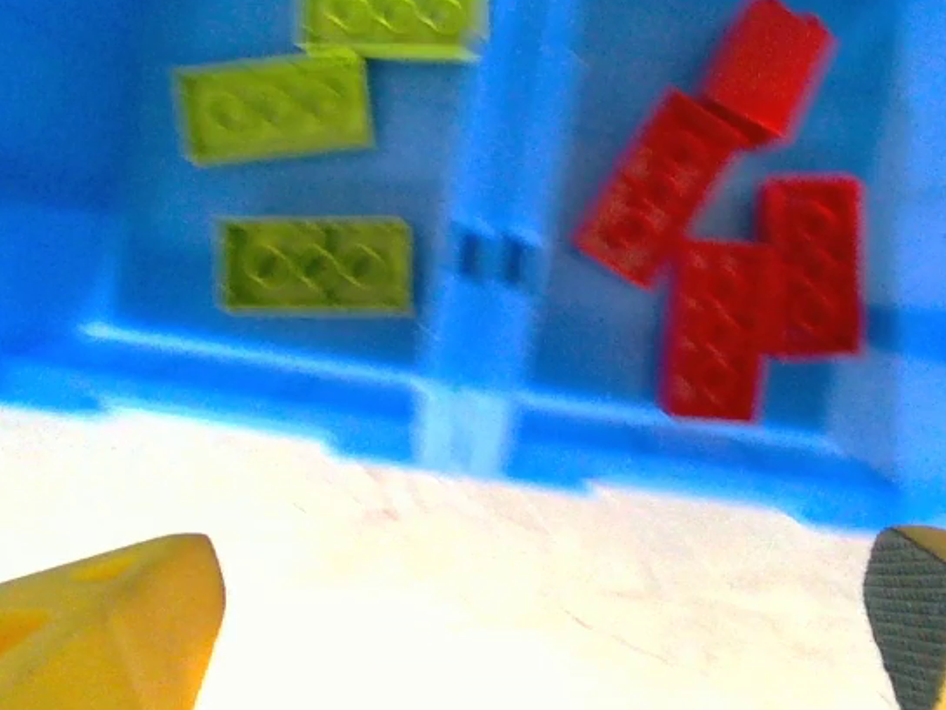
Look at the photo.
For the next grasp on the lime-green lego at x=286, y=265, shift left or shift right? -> left
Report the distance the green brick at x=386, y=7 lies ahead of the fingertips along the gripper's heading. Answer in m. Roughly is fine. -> 0.20 meters
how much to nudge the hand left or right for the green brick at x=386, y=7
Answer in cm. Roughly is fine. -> 5 centimeters to the left
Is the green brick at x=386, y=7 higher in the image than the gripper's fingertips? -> yes
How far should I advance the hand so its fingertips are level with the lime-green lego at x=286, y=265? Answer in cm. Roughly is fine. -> 15 centimeters
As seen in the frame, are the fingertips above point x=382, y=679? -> yes
